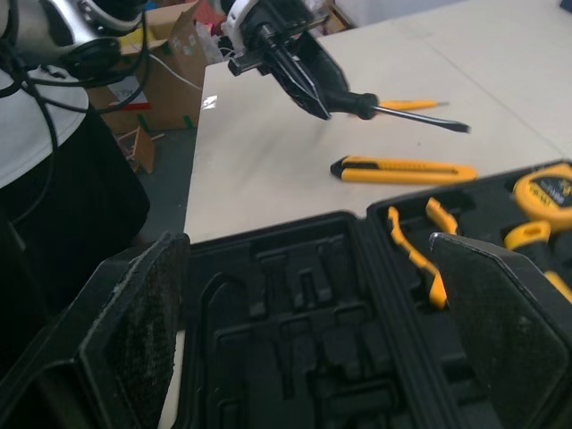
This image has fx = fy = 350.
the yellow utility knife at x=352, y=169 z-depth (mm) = 364
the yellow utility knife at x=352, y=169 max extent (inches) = 5.5
